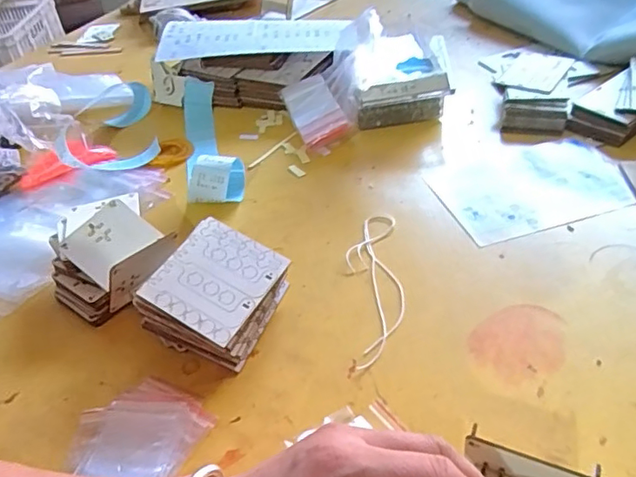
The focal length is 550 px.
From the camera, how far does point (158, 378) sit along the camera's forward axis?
1.545ft

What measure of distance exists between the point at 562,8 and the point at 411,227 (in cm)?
58.1

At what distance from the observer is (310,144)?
72.6 centimetres

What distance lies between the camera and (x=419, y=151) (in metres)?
0.722

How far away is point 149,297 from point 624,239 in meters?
0.448

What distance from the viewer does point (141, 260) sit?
1.663ft

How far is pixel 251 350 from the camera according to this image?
47.0 centimetres

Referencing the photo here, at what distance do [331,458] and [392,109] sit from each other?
22.62 inches

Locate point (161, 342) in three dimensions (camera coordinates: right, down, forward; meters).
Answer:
(-0.141, 0.094, 0.499)

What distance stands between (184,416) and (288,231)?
24.6cm

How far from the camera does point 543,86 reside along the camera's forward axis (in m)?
0.722

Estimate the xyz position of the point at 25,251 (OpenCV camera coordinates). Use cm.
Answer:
(-33.1, 1.4, 62.4)

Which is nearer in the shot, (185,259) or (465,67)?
(185,259)

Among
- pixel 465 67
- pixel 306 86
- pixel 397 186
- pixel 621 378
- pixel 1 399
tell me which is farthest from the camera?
pixel 465 67

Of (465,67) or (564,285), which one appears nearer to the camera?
(564,285)

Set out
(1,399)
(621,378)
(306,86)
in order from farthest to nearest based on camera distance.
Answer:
(306,86), (1,399), (621,378)

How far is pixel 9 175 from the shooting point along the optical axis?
28.48 inches

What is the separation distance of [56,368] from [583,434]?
0.436m

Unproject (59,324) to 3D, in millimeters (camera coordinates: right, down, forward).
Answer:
(-251, 83, 536)

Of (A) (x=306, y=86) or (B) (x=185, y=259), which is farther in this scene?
(A) (x=306, y=86)

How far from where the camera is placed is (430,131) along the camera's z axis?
2.455ft

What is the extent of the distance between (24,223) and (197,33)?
384 millimetres

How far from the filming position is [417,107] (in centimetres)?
74.4
